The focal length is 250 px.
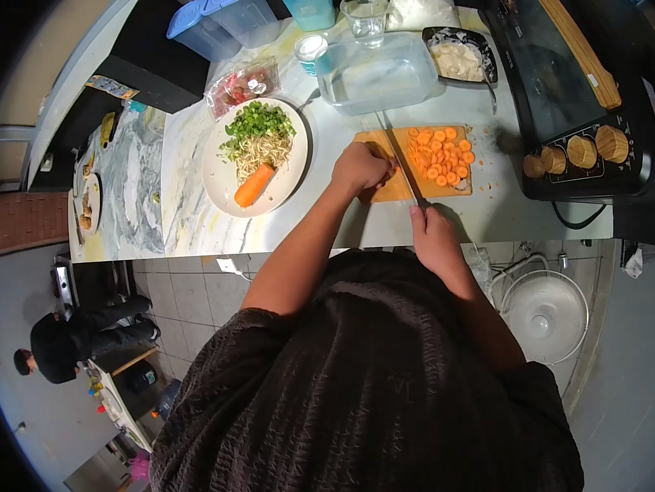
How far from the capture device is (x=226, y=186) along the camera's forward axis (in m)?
0.510

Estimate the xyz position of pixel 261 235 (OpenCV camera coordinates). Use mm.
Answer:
(-137, -21, 513)

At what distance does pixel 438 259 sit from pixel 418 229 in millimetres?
57

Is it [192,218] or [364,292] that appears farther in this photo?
[192,218]

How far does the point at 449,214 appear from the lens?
0.420 meters

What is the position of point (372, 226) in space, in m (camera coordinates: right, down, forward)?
(0.081, -0.036, 0.456)

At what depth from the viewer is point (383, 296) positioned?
31.6 centimetres

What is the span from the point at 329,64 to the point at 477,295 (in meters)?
0.481

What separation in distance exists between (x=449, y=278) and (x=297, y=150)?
350mm

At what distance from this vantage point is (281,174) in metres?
0.477

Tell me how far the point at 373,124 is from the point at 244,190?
10.83 inches

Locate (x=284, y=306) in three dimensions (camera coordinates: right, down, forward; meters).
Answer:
(-0.055, 0.076, 0.312)

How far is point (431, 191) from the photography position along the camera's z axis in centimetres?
41.6

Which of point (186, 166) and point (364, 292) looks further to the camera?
point (186, 166)

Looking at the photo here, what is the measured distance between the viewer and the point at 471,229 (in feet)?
1.351

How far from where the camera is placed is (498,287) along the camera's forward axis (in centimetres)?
119.9

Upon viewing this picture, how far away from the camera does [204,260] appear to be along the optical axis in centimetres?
167.1

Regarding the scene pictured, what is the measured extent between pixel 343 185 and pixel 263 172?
19.6cm

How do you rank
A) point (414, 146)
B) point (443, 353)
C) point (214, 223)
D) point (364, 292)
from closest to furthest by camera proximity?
point (443, 353) → point (364, 292) → point (414, 146) → point (214, 223)

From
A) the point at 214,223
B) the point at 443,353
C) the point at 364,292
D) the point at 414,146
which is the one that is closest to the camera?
the point at 443,353

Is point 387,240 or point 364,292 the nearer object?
point 364,292

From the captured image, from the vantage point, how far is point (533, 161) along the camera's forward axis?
29.4 centimetres

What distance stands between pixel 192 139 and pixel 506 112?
2.372 feet
